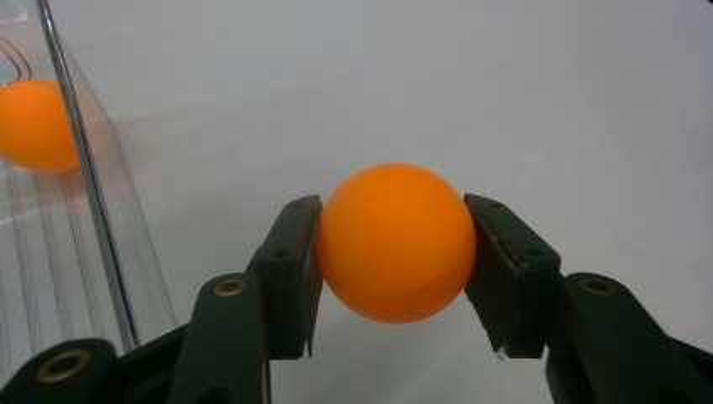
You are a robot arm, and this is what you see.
> Estimate how far from the lens the orange ball seen at x=396, y=244 is. Measure in cm. Digits only.
7.6
> Compare the depth of the point at x=172, y=349 and the point at x=121, y=110. Which is farther?
point at x=121, y=110
> What distance is the point at x=570, y=318 from the camera at? Measure in cm. Digits only.
6.3
> Which of these is closer to the viewer: the point at x=394, y=340 or the point at x=310, y=110?
point at x=394, y=340
